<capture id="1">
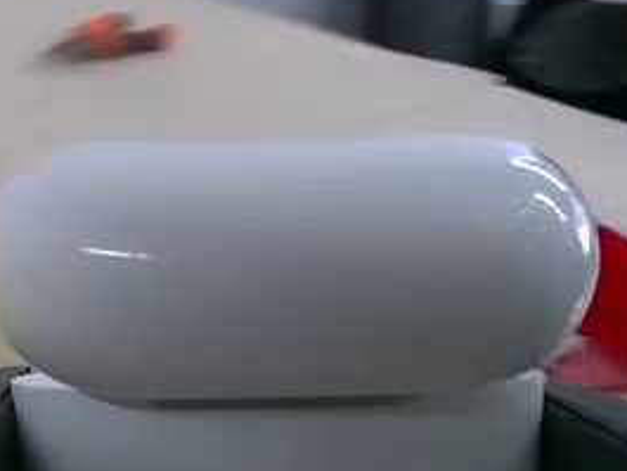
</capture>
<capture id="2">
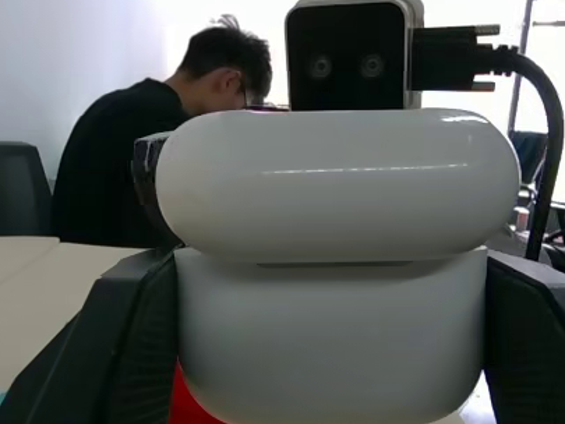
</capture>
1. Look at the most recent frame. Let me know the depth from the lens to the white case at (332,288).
0.084 m
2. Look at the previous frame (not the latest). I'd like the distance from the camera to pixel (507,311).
0.080 m
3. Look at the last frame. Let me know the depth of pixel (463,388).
0.086 m
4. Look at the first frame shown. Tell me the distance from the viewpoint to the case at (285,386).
0.081 m
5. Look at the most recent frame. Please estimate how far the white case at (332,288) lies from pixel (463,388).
0.027 m
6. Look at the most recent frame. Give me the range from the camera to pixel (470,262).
0.085 m
